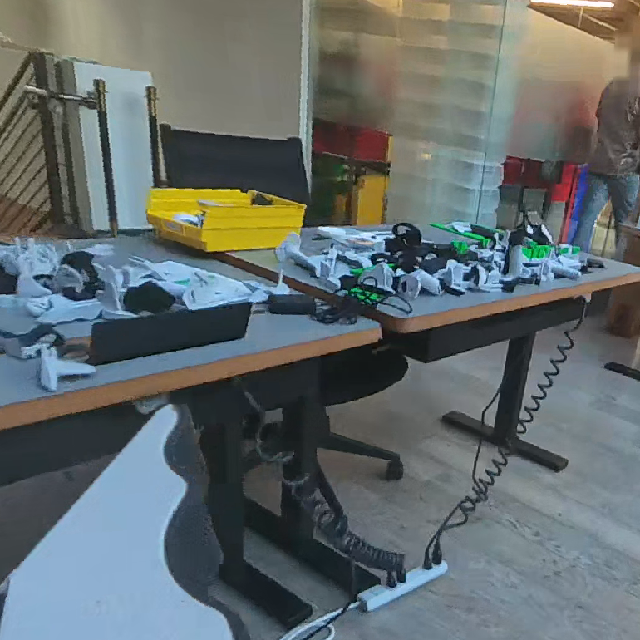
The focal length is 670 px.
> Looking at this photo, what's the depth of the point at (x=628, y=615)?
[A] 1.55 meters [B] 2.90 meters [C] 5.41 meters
A
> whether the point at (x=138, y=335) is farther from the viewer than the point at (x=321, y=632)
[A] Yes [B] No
B
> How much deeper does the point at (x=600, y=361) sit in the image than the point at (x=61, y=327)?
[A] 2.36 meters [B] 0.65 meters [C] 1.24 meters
A
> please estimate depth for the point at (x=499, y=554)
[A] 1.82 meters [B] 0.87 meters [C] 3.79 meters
A
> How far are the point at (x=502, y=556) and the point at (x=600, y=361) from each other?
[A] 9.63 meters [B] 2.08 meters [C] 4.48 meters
B
